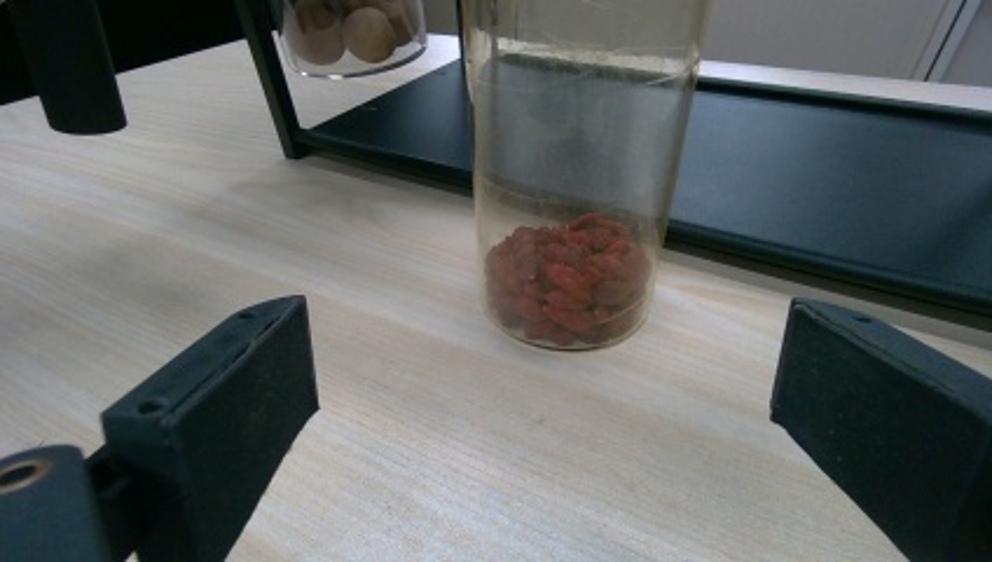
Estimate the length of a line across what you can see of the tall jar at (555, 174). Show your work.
Physical size ~ 6.1 cm
Endpoints: (473, 174), (677, 174)
Size in pixels = 677 - 473 = 204 px
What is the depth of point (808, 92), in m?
0.327
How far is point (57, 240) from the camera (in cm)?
24.3
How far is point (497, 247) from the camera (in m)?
0.166
